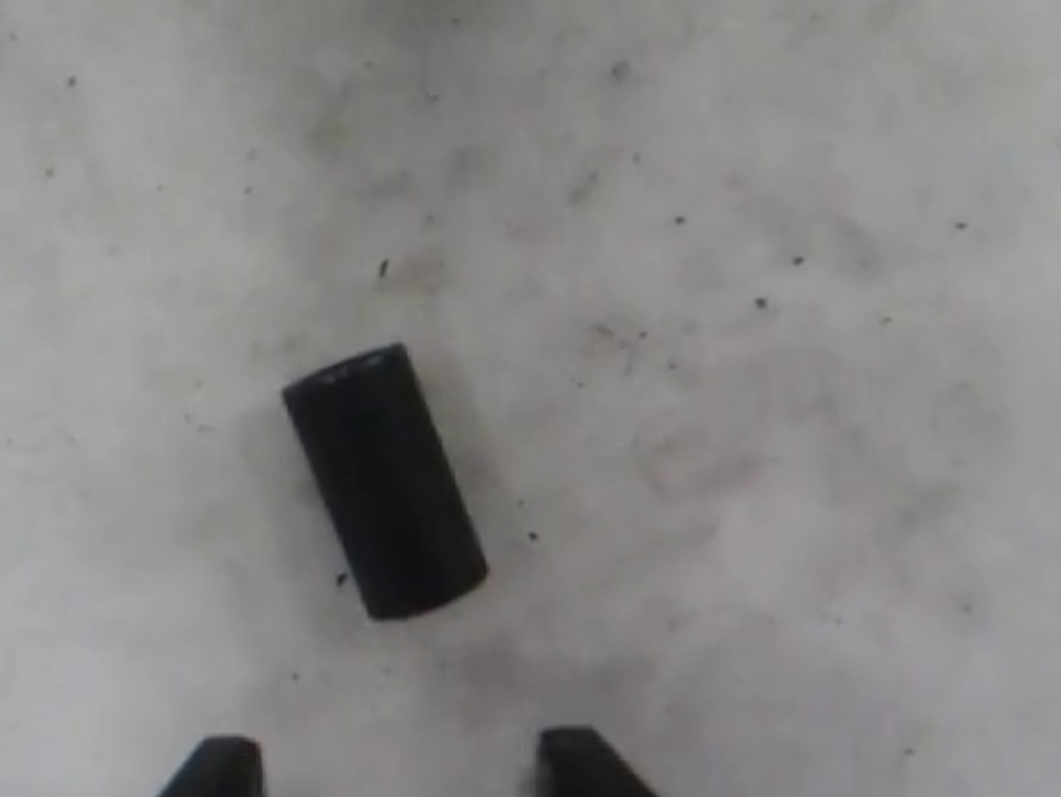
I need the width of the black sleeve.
0.7 in
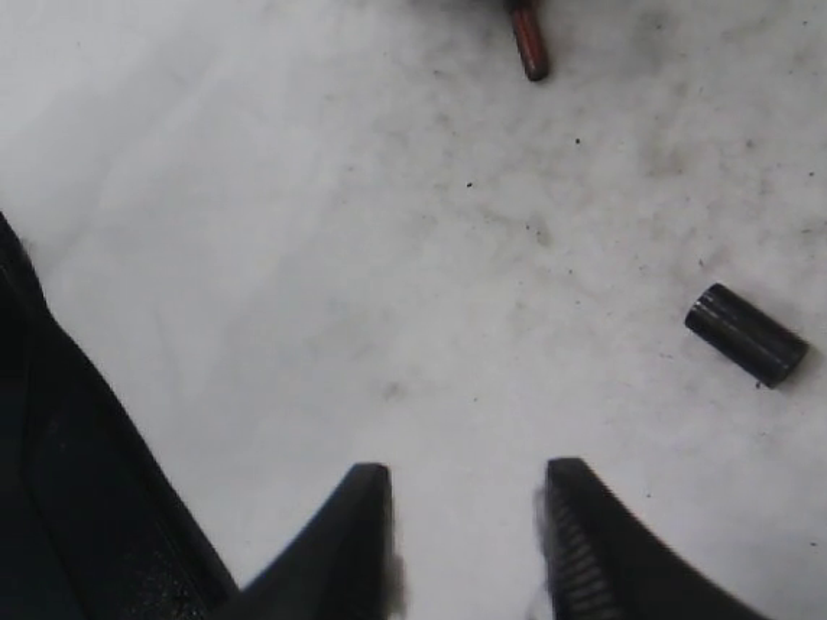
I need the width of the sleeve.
0.7 in
